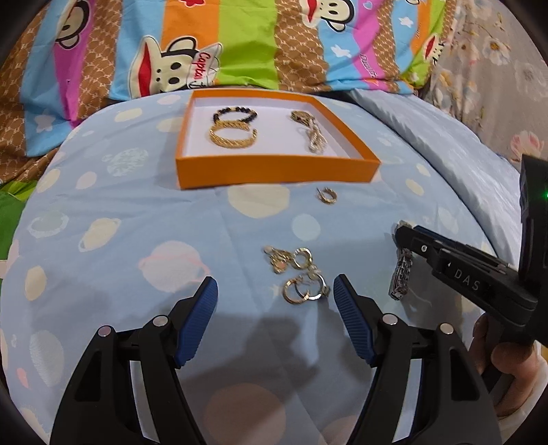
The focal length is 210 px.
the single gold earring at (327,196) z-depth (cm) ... 20.0
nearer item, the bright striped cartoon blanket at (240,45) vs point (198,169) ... point (198,169)
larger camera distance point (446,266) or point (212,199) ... point (212,199)
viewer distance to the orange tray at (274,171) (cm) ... 18.6
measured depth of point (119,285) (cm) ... 11.4
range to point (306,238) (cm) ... 16.6
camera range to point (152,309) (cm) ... 11.1
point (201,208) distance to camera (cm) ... 16.8
